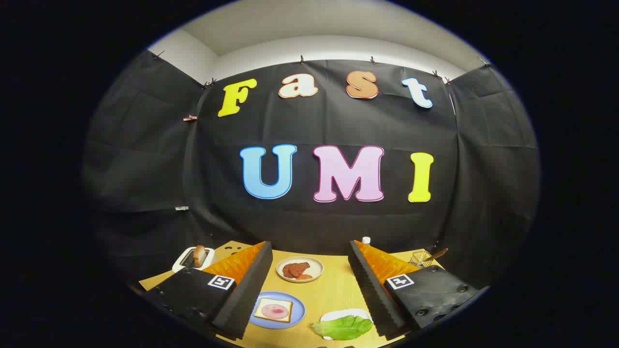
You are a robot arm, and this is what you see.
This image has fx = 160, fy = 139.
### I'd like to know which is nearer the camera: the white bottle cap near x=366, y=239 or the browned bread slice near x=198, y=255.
browned bread slice

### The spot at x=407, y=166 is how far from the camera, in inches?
28.1

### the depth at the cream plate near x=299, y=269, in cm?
55.9

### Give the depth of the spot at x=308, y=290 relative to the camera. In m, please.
0.442

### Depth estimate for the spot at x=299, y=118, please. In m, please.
0.807

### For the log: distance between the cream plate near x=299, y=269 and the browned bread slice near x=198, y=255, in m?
0.404

